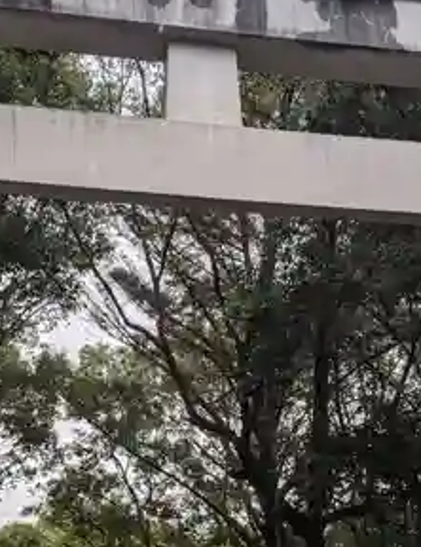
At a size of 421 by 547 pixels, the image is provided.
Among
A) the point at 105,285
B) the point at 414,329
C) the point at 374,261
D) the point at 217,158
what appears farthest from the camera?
the point at 105,285

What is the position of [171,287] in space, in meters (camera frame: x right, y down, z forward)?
(-0.62, 0.23, 17.64)

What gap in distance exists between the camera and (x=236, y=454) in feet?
62.3

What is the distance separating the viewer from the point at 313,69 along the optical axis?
8.05 metres

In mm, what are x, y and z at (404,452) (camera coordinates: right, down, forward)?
(2300, 2124, 13107)

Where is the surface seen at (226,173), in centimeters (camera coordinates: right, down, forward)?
(10, -63, 725)

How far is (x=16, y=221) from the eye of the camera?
1247 centimetres

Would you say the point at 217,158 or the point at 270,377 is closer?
the point at 217,158

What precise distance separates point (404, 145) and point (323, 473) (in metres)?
7.12

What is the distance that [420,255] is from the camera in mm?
11640

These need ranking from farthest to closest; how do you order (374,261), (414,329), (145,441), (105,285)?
(145,441)
(105,285)
(414,329)
(374,261)

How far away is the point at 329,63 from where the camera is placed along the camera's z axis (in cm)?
795

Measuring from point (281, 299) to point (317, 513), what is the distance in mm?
4105

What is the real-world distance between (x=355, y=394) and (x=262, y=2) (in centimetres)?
922

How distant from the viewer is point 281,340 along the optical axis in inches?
521

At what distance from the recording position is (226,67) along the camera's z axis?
25.1 feet

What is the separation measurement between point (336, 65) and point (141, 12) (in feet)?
4.74

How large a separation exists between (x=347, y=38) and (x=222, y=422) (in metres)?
10.7

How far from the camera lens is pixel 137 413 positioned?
20568 millimetres

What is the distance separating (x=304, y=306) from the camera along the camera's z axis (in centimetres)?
1290

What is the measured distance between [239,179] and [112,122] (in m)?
0.89

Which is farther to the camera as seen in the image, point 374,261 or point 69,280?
point 69,280

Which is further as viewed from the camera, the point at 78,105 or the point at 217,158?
the point at 78,105
